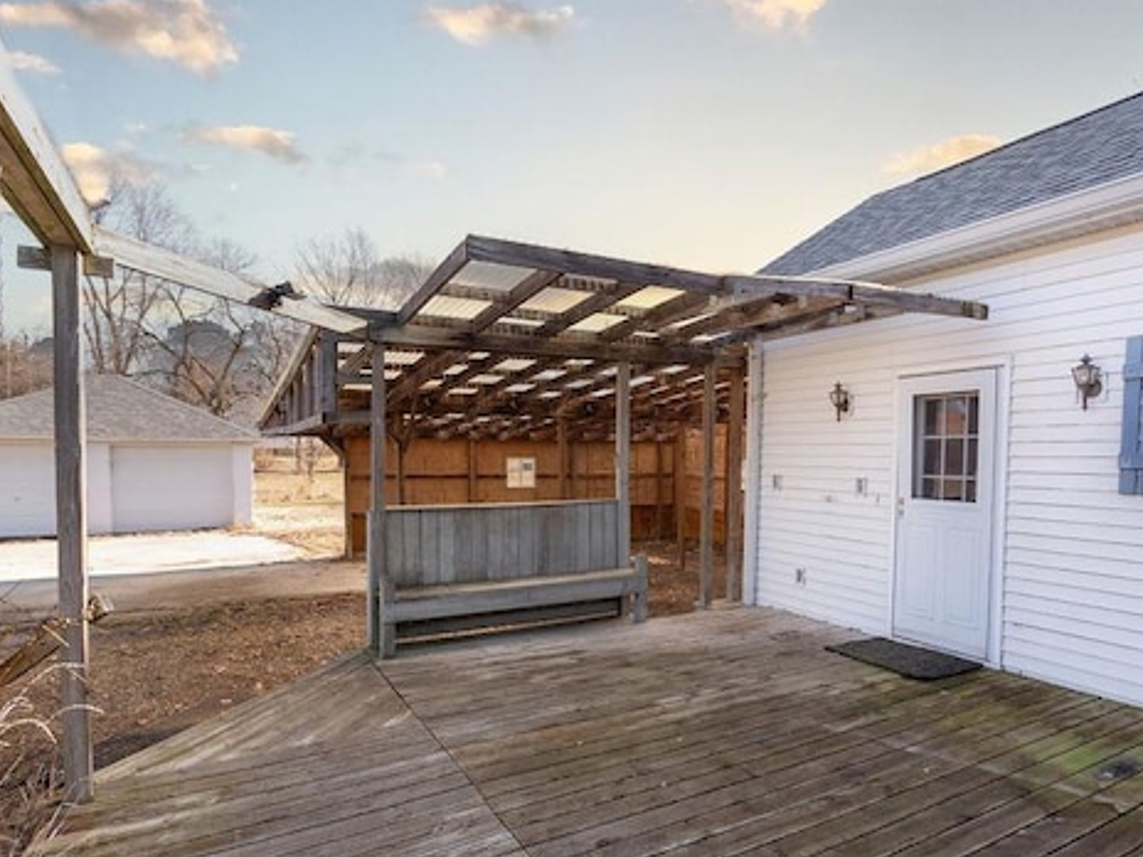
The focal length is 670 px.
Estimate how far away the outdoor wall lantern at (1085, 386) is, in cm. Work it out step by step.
Opposite edges: (1085, 354), (1084, 411)
Physical span ≈ 34.5 cm
Apparent span = √((1085 - 1084)² + (411 - 354)²) = 57 px
Distance from the camera = focal length · physical span / apparent span = 670 · 34.5 / 57 = 405.5 cm
